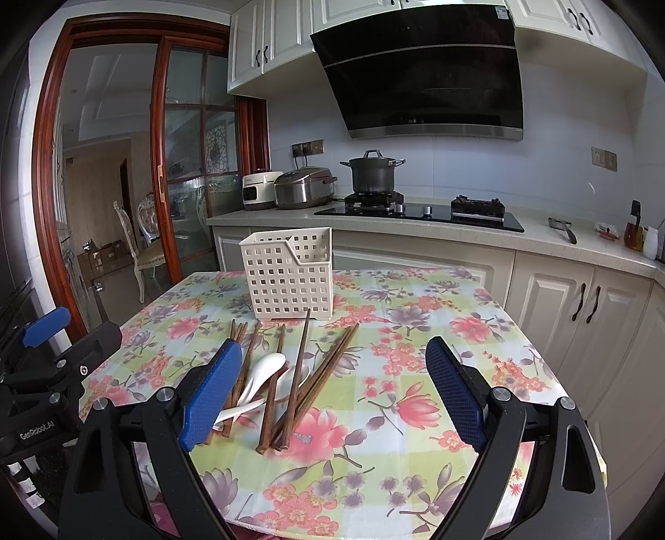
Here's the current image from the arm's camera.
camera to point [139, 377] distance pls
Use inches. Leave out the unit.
11.5

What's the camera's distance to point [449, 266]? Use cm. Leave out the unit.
75.6

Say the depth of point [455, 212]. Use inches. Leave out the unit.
34.5

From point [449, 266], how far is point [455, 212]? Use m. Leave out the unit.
0.261

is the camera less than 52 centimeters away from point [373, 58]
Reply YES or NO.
NO.

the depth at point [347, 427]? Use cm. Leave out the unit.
23.8

